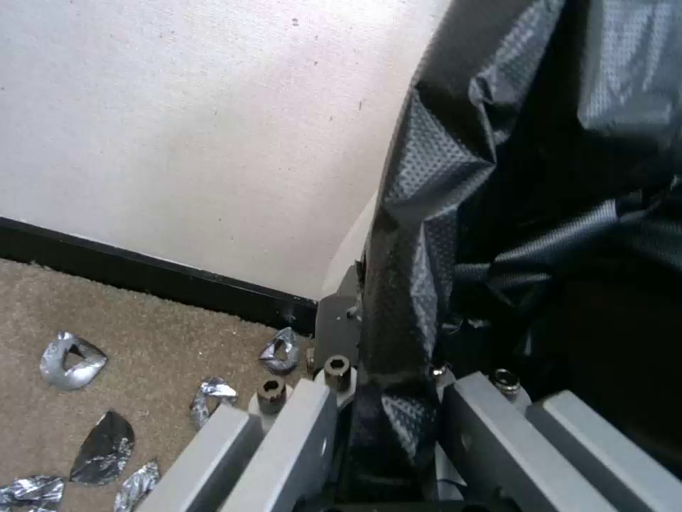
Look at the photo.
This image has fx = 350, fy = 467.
I wonder if the spot at <174, 84> is further away from the camera than the spot at <226, 382>. Answer yes or no.
=> no
From the camera, how far is the spot at <80, 404>? In inches, please.
=> 15.9 inches
Need the farther of the spot at <286, 168> and the spot at <182, 72> from the camera.
=> the spot at <286, 168>
Tell me if the spot at <281, 123> is beyond 6 inches from the camera. Answer yes or no.
=> yes
Q: distance between the spot at <286, 168> and the spot at <281, 123>? In inches, please.
=> 1.7 inches
What's the camera's distance to the spot at <258, 120>? In inches, please.
=> 14.4 inches
